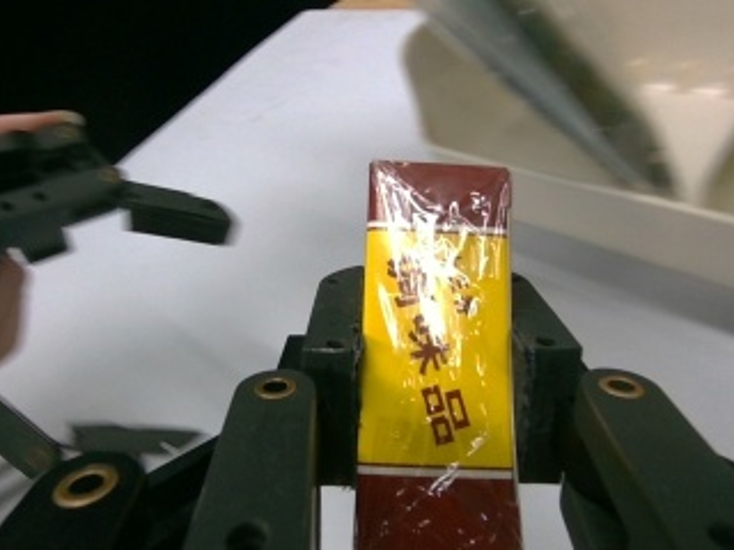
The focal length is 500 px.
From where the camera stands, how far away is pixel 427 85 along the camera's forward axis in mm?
253

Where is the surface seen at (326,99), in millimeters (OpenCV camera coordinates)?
(-34, -149, 424)

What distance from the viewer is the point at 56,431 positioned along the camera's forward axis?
28.8 cm

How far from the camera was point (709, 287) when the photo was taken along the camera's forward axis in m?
0.20

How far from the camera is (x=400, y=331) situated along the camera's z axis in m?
0.08

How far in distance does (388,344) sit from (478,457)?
0.02 m

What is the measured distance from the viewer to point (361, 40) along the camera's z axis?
1.554 feet

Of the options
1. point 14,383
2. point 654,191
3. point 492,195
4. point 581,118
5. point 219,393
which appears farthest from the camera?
point 14,383

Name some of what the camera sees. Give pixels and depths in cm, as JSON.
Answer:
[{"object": "packet", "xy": [441, 285], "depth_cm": 8.4}]

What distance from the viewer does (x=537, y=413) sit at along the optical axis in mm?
76

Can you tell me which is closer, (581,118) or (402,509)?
(402,509)

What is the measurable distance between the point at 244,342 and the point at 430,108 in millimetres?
161

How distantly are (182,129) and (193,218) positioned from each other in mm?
336

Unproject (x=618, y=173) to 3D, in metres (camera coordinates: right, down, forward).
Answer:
(0.093, -0.038, 0.181)

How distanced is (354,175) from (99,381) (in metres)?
0.21

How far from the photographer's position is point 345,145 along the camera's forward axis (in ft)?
1.21

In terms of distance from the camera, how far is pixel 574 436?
0.236ft

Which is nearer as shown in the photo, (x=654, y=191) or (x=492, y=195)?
(x=492, y=195)
